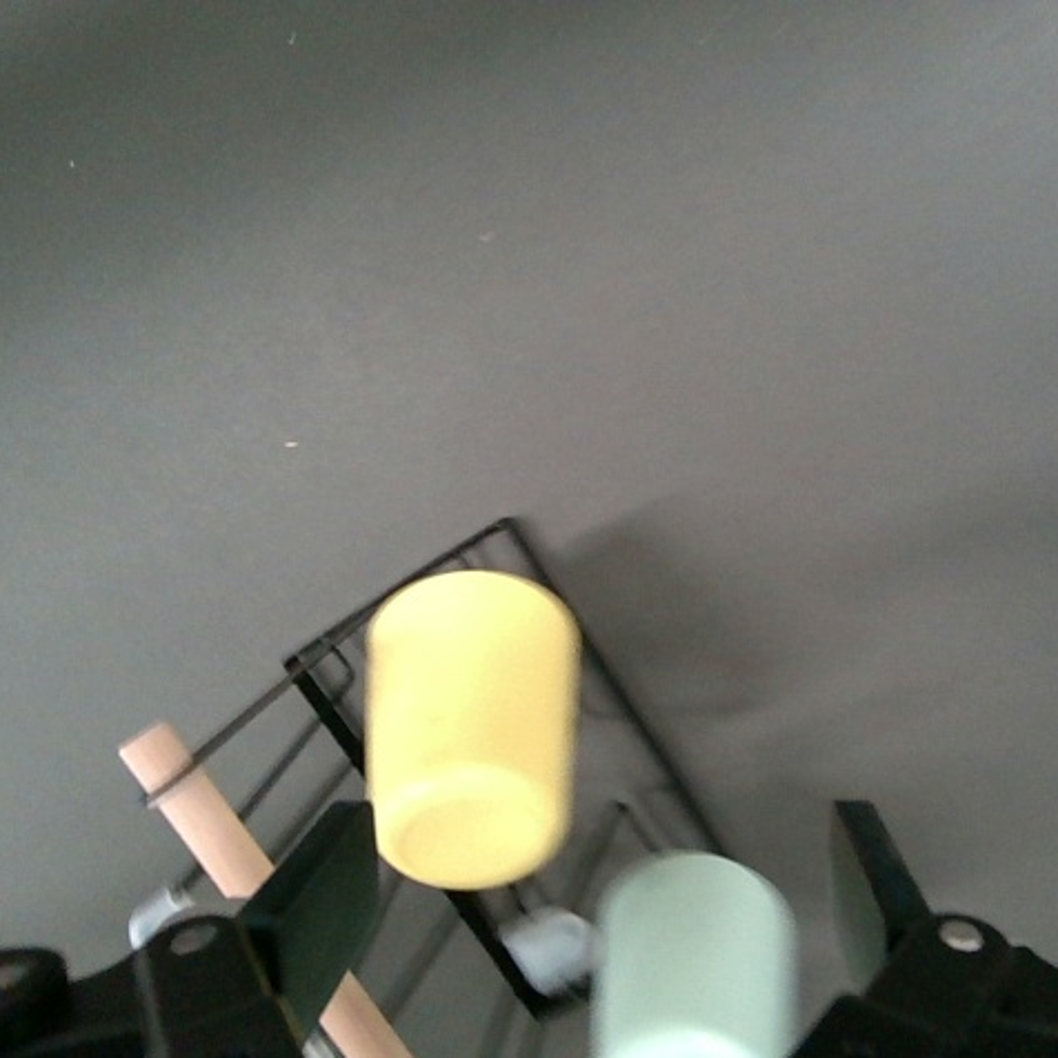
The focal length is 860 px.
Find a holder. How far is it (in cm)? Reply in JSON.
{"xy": [507, 541], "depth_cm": 39.2}
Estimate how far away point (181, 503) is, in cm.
40.2
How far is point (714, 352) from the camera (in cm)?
36.6
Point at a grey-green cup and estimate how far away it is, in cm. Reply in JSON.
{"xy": [692, 963], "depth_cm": 29.1}
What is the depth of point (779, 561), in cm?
38.5
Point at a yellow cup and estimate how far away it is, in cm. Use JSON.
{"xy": [474, 721], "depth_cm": 25.0}
